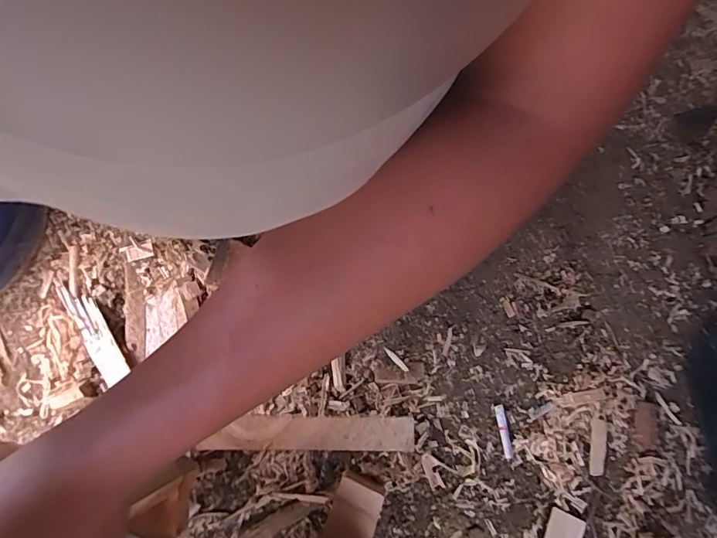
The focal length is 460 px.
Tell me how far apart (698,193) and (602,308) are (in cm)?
17.3

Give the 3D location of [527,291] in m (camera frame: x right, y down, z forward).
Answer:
(0.170, 0.022, 0.460)

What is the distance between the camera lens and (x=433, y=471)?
412 millimetres

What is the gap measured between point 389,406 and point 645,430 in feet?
0.762

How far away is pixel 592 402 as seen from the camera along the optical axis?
1.398ft

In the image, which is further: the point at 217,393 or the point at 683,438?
the point at 683,438

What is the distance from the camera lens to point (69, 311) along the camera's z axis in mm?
456

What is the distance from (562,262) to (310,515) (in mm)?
339

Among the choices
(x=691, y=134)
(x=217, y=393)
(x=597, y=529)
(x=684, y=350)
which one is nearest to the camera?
(x=217, y=393)

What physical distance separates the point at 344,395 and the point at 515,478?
173mm

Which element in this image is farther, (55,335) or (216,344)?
(55,335)

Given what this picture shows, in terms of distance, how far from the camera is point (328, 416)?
16.57 inches

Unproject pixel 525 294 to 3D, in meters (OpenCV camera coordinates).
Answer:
(0.168, 0.025, 0.461)

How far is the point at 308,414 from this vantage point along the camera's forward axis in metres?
0.425

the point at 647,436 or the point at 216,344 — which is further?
the point at 647,436

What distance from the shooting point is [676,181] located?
1.615ft

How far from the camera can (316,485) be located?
412mm

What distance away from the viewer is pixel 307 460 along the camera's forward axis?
42.0 centimetres

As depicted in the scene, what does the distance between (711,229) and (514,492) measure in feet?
1.080

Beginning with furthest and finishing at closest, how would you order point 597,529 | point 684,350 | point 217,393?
point 684,350 → point 597,529 → point 217,393

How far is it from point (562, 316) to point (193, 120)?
422mm

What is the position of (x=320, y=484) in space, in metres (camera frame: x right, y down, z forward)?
(-0.035, 0.194, 0.413)

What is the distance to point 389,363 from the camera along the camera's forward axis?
439 mm
